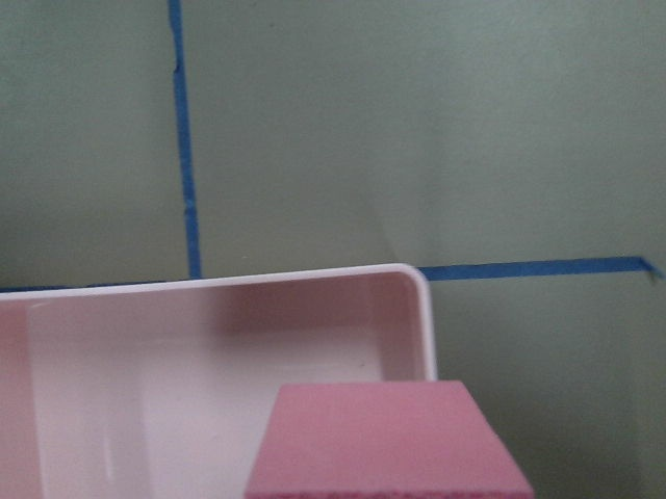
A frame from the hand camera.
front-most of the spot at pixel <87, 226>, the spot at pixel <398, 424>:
the spot at pixel <398, 424>
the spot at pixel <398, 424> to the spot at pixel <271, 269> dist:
22 cm
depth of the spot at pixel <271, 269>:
35 cm
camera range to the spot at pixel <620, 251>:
32 cm
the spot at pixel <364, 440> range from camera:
14 cm
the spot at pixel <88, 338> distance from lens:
37 cm
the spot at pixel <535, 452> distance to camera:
33 cm
